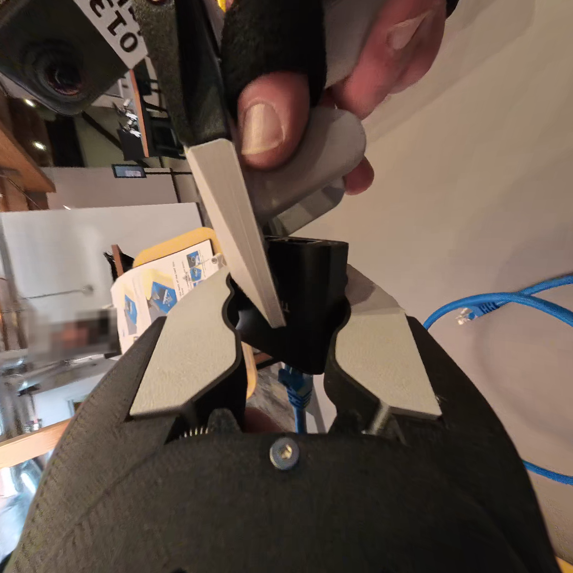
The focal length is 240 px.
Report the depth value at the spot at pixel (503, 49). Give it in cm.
about 18.3cm

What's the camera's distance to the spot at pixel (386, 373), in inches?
about 2.7in

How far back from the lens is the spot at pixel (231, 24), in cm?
about 6.7cm

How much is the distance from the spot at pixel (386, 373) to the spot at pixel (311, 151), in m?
about 0.075m

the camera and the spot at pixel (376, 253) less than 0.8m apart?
yes

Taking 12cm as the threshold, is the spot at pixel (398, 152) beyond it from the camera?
yes

